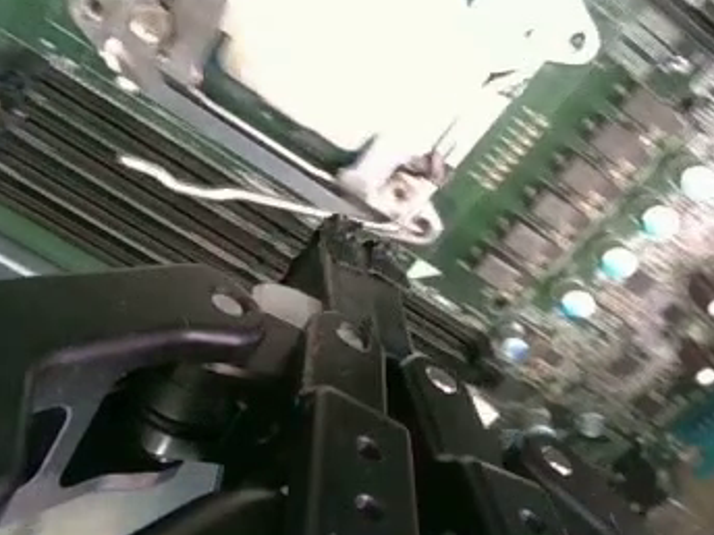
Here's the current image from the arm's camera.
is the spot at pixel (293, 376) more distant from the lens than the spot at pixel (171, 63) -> no
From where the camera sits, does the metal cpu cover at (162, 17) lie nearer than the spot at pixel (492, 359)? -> yes
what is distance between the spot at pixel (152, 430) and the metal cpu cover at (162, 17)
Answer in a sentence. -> In the real scene, the spot at pixel (152, 430) and the metal cpu cover at (162, 17) are separated by 11 centimeters, point to point.
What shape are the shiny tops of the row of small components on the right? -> Round
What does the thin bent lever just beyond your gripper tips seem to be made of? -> It seems to be made of metal wire.
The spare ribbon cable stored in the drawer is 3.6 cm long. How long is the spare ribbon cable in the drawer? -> 3.6 cm
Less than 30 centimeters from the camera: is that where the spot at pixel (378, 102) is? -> yes
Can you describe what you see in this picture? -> A black gripper reaches toward a thin metal lever beside a brightly lit socket on a green circuit board, with long dark slots on the left and small electronic components on the right.
